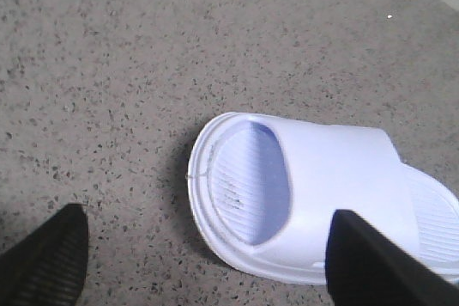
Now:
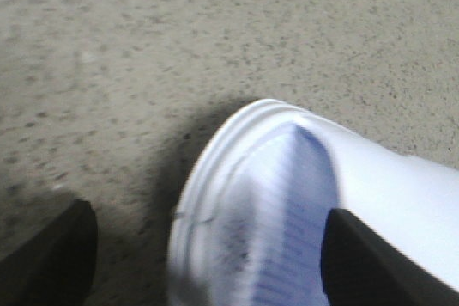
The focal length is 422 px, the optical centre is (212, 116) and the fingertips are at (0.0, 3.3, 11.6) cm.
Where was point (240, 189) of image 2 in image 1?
[222, 159]
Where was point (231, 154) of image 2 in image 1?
[209, 140]
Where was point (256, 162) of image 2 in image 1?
[229, 145]
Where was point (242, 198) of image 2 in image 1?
[225, 165]
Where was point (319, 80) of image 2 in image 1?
[268, 97]
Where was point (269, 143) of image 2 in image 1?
[236, 135]
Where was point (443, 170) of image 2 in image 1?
[358, 128]
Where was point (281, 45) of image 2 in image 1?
[234, 81]
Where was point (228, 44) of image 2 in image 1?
[197, 87]
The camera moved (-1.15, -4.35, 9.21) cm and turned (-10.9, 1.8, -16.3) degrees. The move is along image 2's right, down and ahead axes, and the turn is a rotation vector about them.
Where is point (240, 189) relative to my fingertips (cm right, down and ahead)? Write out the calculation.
Same point in image 1: (222, 159)
Lens distortion: small
Without the rotation = (222, 159) rotated by (10.9, -1.8, 16.3) degrees = (208, 79)
Parallax in y = 79 − 189 = -110 px
Pixels from centre = 79 − 116 = -37 px
Depth = (focal length × move down − pixels from centre × move ahead) / parallax = (422 × (-4.35) − (-37) × 9.21) / (-110) = (-1835.7 − (-340.77)) / (-110) = -1494.93 / (-110) = 13.6 cm
Right of the camera = (x − centre x) × depth / focal length = (240 − 212) × 13.6 / 422 = 0.9 cm
Down from the camera = (y − centre y) × depth / focal length = (189 − 116) × 13.6 / 422 = 2.4 cm
Offset = (right, down, depth) − fingertips = (0.9, 2.4, 13.6) − (0.0, 3.3, 11.6) = (0.9, -0.9, 2.0) cm
Would the fingertips close on that exact spot? no
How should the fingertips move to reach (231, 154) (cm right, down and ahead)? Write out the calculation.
Same point in image 1: (209, 140)
Lens distortion: small
Without the rotation = (209, 140) rotated by (10.9, -1.8, 16.3) degrees = (201, 57)
Parallax in y = 57 − 154 = -97 px
Pixels from centre = 57 − 116 = -59 px
Depth = (focal length × move down − pixels from centre × move ahead) / parallax = (422 × (-4.35) − (-59) × 9.21) / (-97) = (-1835.7 − (-543.39)) / (-97) = -1292.31 / (-97) = 13.3 cm
Right of the camera = (x − centre x) × depth / focal length = (231 − 212) × 13.3 / 422 = 0.6 cm
Down from the camera = (y − centre y) × depth / focal length = (154 − 116) × 13.3 / 422 = 1.2 cm
Offset = (right, down, depth) − fingertips = (0.6, 1.2, 13.3) − (0.0, 3.3, 11.6) = (0.6, -2.1, 1.7) cm
Would the fingertips close on that exact spot? no
